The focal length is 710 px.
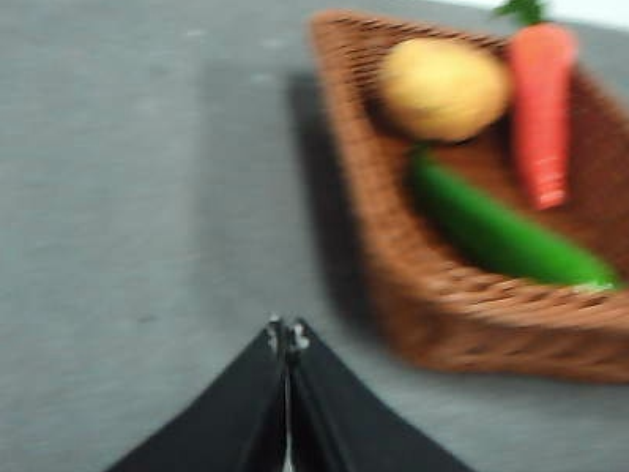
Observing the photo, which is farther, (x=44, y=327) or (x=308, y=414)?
(x=44, y=327)

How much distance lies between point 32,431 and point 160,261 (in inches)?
3.97

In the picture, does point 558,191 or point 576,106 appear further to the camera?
point 576,106

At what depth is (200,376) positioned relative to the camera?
0.907ft

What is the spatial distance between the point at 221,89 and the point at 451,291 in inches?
10.67

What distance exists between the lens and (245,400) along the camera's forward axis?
0.323 ft

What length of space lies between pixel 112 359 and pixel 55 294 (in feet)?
0.137

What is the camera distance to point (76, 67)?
454 mm

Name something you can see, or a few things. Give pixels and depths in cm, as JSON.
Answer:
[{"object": "potato", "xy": [445, 87], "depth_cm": 41.7}, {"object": "wicker basket", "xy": [513, 324], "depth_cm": 25.9}]

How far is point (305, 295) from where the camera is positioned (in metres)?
0.327

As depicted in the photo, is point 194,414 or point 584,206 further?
point 584,206

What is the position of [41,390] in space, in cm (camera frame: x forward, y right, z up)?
(25.5, -9.7, -5.5)

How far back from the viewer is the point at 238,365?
0.361 ft

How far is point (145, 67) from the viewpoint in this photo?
0.476 m

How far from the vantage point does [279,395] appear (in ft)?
0.368

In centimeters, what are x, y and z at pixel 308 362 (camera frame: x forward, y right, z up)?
(11.2, -0.1, -1.9)

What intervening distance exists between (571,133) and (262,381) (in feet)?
1.296

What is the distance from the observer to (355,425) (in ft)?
0.302
